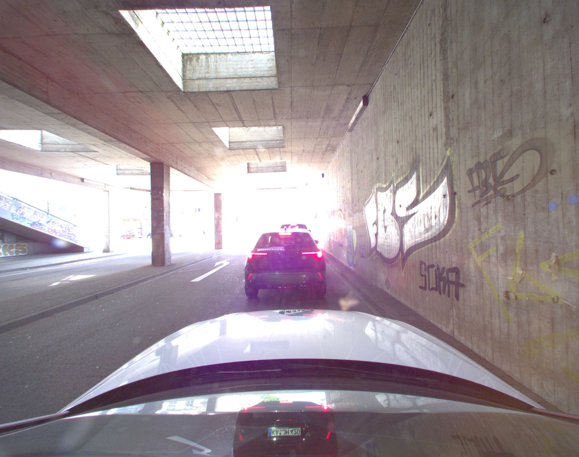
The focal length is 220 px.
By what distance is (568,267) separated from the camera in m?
1.62

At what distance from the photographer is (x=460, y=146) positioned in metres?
2.61

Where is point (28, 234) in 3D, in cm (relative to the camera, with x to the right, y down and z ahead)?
(-1631, 46, 1331)

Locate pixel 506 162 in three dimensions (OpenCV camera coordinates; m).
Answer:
(2.02, -0.61, 2.05)

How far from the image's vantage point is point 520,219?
6.41 feet

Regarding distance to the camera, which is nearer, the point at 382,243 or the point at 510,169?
the point at 510,169

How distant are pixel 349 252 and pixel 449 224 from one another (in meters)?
5.05

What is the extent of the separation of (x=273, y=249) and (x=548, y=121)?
3858mm

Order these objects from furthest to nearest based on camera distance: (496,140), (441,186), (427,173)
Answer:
(427,173) > (441,186) > (496,140)

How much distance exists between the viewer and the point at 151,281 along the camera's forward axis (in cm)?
634

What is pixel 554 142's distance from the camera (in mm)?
1693

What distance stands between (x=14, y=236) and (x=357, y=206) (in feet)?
65.7

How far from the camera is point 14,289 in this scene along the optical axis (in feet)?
19.2

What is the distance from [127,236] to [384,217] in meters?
53.8

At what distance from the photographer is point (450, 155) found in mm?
2757

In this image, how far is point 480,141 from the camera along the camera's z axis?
2.34 meters

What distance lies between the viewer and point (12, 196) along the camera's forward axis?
1163 centimetres

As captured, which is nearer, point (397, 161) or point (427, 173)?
point (427, 173)

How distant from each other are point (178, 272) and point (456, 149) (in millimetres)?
8356

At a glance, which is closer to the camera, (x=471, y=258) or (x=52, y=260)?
(x=471, y=258)

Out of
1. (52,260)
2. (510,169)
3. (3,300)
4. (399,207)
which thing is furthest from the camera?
(52,260)

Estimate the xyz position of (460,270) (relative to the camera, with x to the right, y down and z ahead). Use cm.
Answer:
(204, 52, 265)

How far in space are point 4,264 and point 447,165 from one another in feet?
58.7
